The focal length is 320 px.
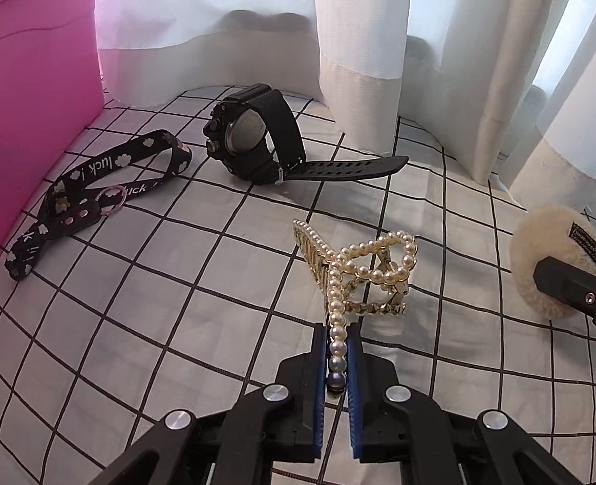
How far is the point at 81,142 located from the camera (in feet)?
0.833

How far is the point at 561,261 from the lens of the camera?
4.71 inches

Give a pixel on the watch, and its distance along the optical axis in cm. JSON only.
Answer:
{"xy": [254, 143], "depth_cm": 21.2}

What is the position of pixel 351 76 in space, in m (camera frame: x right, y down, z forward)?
(0.037, -0.124, 0.209)

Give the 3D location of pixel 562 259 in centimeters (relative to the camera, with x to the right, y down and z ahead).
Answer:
(13.6, 0.8, 11.9)

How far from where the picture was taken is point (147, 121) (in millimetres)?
272

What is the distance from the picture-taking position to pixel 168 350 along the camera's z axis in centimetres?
14.9

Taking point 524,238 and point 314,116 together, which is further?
point 314,116

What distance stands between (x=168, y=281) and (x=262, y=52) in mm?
254

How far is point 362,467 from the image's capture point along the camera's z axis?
4.66 inches

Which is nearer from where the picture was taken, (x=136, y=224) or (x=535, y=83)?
(x=136, y=224)

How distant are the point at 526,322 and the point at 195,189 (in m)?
0.250

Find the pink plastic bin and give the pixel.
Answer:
[3, 156]

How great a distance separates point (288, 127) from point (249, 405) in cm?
16.2

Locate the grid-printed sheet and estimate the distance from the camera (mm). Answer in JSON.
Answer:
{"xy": [131, 319], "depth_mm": 157}

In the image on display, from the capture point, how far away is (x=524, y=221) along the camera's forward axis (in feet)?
0.473

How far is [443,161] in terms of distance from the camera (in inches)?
10.07

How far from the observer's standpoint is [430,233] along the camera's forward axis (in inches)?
8.07

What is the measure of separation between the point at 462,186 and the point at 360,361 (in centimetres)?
20.8

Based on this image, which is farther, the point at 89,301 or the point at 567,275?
the point at 89,301
